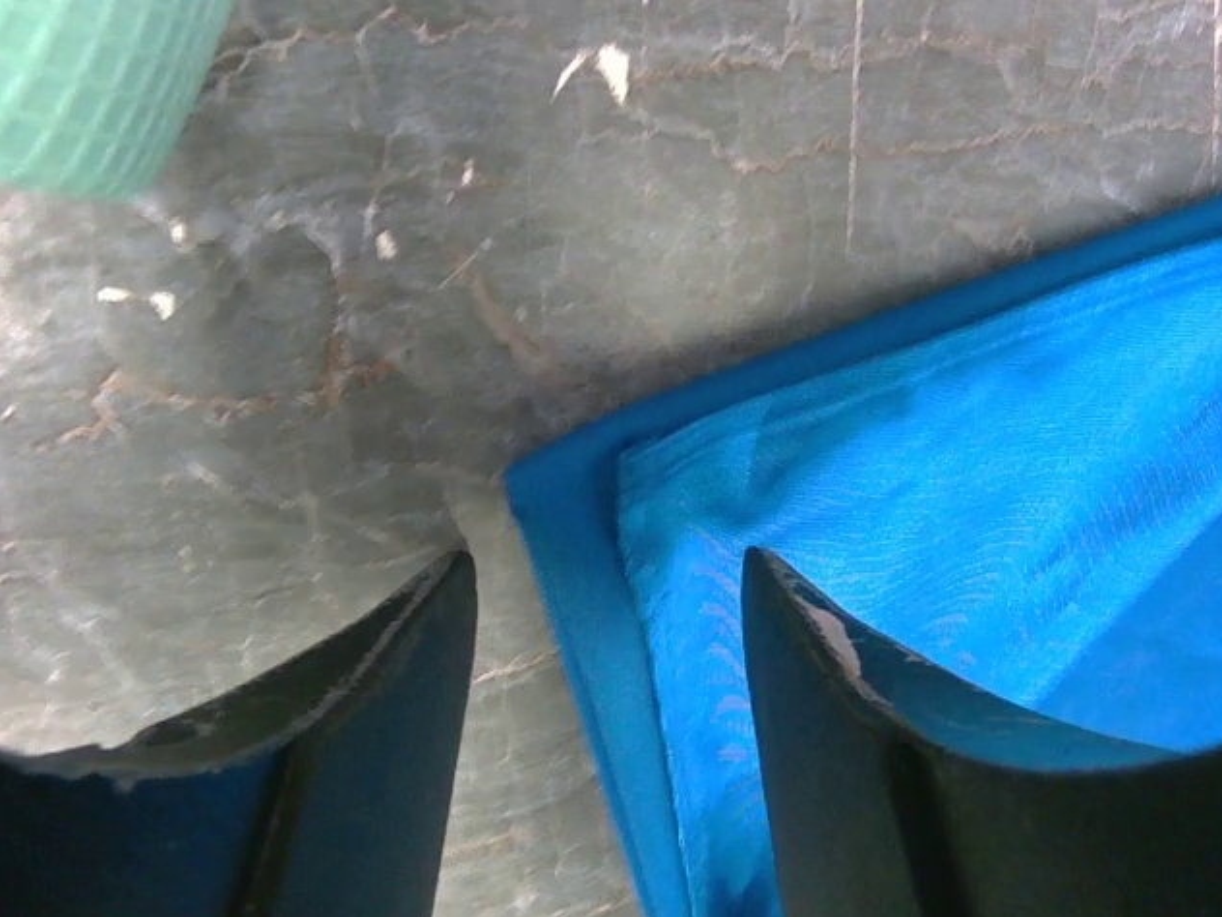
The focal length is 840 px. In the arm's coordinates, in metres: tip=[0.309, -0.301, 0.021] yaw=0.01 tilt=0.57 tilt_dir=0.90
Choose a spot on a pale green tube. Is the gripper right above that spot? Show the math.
Pale green tube: pixel (24, 91)
Spot straight below the gripper: (594, 558)
Gap right in the picture ≈ -0.063 m
Gap up in the picture ≈ 0.080 m
Picture right, in the arm's axes = (cos(yaw), sin(yaw)) = (cos(0.01), sin(0.01)) = (1.000, 0.010)
Picture up, in the arm's axes = (-sin(yaw), cos(yaw)) = (-0.010, 1.000)
Move = gap right · picture right + gap up · picture up = -0.063 · (1.000, 0.010) + 0.080 · (-0.010, 1.000) = (-0.064, 0.079) m
Goal = tip + move = (0.309, -0.301) + (-0.064, 0.079) = (0.245, -0.222) m
Distance to move = √((-0.064)² + 0.079²) = 0.102 m
Lined up (within 0.02 m)? 0.102 ≥ 0.02, so no
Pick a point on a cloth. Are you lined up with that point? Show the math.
Cloth: pixel (1048, 463)
Spot straight below the gripper: (594, 558)
Gap right in the picture ≈ 0.103 m
Gap up in the picture ≈ 0.004 m
Picture right, in the arm's axes = (cos(yaw), sin(yaw)) = (cos(0.01), sin(0.01)) = (1.000, 0.010)
Picture up, in the arm's axes = (-sin(yaw), cos(yaw)) = (-0.010, 1.000)
Move = gap right · picture right + gap up · picture up = 0.103 · (1.000, 0.010) + 0.004 · (-0.010, 1.000) = (0.103, 0.005) m
Goal = tip + move = (0.309, -0.301) + (0.103, 0.005) = (0.412, -0.296) m
Distance to move = √(0.103² + 0.005²) = 0.103 m
Lined up (within 0.02 m)? 0.103 ≥ 0.02, so no
